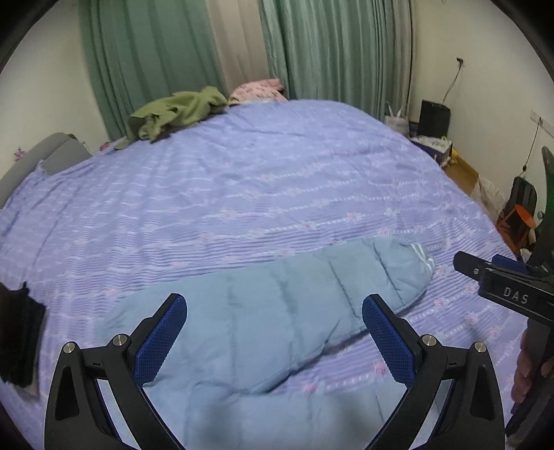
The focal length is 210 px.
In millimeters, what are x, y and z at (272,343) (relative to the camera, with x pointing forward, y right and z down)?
(200, -2, 111)

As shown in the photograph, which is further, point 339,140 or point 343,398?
point 339,140

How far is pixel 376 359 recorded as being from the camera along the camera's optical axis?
0.19m

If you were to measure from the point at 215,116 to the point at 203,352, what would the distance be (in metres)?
1.05

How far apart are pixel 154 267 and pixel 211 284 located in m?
0.13

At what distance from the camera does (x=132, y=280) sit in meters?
0.29

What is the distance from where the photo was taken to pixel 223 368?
0.595ft

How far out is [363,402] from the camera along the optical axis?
15.9 centimetres

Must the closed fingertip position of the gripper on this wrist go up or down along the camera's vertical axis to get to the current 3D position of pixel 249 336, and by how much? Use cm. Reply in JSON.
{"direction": "down", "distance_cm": 7.2}

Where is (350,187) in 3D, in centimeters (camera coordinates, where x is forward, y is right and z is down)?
(41.0, 15.5, -9.7)

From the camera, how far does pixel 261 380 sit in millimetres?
173

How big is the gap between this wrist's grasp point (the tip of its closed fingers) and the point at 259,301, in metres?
0.11

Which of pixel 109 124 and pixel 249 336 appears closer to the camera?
pixel 249 336

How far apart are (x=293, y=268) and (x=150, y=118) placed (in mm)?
1134

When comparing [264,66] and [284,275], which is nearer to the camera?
[284,275]

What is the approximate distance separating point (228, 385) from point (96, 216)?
56.0 centimetres

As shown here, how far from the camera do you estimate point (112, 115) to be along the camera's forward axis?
1410mm

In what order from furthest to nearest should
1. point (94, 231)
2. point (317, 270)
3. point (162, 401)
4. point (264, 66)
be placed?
point (264, 66)
point (94, 231)
point (317, 270)
point (162, 401)

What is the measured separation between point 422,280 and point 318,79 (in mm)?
1880

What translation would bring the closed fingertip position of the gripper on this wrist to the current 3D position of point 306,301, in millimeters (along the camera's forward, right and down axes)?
(101, 37, 40)

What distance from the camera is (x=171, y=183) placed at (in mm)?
476

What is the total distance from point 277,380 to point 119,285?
11.60 inches

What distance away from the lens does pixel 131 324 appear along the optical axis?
0.696 feet

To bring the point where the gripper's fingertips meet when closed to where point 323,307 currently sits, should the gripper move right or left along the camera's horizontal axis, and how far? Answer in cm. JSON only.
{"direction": "right", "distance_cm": 5.5}

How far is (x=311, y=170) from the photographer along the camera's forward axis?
458 mm

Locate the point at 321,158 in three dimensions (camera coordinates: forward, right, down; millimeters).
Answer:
(500, 116, -191)

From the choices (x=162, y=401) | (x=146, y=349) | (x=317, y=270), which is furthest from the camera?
(x=317, y=270)
